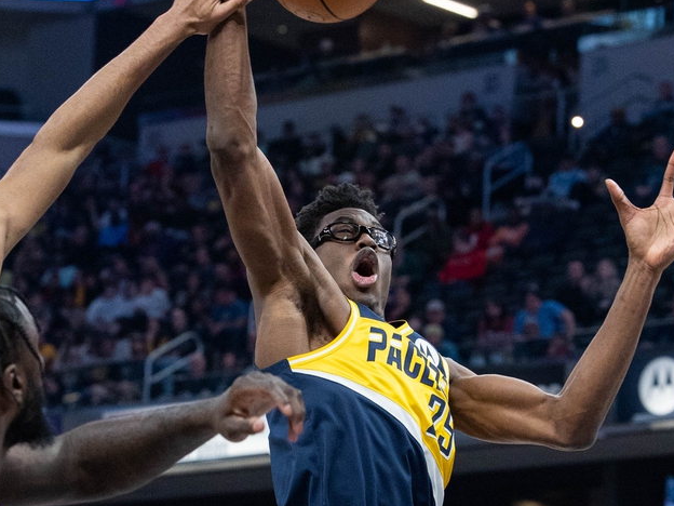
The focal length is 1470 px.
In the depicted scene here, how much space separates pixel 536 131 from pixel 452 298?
398cm

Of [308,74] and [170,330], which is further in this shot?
[308,74]

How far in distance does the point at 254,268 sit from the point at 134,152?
20.3 m

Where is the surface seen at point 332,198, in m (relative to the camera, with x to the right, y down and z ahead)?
(-0.02, -0.17, 4.67)

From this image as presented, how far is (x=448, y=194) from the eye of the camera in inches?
711

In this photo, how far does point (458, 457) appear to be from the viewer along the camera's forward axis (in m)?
16.3

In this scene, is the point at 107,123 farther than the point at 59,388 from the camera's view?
No

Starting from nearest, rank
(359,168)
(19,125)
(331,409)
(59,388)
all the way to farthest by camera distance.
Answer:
(331,409) < (59,388) < (359,168) < (19,125)

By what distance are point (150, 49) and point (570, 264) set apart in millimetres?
10691

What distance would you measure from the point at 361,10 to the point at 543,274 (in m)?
11.4

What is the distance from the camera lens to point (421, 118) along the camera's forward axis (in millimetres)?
20493

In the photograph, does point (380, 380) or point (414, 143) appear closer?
point (380, 380)

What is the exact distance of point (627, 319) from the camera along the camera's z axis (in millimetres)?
4353

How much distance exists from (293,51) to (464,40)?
4922 mm

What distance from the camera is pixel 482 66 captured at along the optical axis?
2088cm

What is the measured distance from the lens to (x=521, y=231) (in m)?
16.4

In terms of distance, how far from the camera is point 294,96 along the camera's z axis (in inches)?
897

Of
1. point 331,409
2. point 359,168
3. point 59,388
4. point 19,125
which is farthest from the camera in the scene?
point 19,125

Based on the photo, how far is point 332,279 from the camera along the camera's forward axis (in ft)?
14.3

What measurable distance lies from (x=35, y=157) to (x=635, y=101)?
1570 centimetres

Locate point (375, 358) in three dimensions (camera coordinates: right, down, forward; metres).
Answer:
(0.11, 0.30, 4.20)

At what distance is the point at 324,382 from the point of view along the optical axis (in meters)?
4.09

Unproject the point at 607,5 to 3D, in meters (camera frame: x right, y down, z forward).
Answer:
(4.25, -3.88, 23.24)
